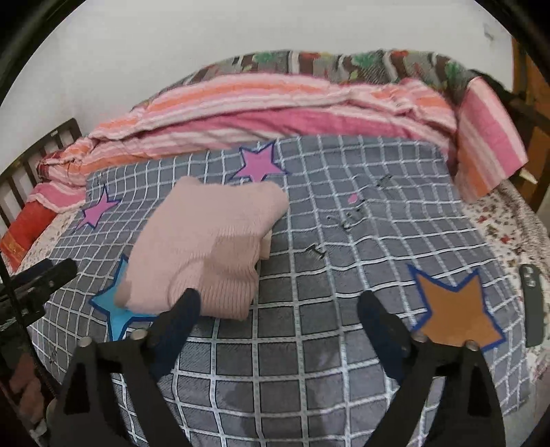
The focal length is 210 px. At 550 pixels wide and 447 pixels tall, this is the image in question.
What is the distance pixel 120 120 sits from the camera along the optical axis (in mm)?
454

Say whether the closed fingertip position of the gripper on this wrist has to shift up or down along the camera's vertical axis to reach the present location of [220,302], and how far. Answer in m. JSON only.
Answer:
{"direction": "down", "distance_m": 0.026}

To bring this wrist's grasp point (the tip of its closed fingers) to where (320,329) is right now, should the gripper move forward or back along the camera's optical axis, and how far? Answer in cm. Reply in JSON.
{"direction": "forward", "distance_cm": 6.1}

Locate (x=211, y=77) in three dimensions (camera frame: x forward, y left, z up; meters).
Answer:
(0.435, 0.184, 0.423)

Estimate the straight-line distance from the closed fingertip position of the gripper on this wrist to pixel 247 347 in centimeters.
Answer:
9.8

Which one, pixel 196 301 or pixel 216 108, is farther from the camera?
pixel 216 108

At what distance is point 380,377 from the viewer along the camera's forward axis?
0.15 metres

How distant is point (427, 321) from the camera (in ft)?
0.57

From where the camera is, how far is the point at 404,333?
0.07 metres

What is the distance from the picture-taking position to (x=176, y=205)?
313 millimetres

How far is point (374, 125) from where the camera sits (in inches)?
15.04

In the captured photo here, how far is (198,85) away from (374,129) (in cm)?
45.0

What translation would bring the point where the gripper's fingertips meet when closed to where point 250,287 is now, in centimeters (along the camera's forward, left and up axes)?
(5.7, 2.7, -1.1)

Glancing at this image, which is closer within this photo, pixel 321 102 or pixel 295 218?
pixel 295 218

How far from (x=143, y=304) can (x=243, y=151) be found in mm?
365

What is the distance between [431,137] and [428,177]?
0.12 m

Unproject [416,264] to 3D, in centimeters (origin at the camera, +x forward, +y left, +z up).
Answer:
(23.4, -17.9, -3.9)

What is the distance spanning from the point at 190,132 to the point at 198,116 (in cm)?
4.7

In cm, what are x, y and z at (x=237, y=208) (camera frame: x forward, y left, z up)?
(28.3, 5.7, 3.5)

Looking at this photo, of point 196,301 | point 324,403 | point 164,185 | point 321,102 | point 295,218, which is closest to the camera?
point 196,301

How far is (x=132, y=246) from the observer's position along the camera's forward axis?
0.31 metres

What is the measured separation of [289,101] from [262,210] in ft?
0.94

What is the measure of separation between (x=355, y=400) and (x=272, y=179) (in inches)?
14.83

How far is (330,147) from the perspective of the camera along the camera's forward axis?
1.305 ft

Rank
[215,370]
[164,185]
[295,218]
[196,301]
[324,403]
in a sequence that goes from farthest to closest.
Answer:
[164,185]
[295,218]
[215,370]
[324,403]
[196,301]

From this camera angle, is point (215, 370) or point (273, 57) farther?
point (273, 57)

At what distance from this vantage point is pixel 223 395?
6.05 inches
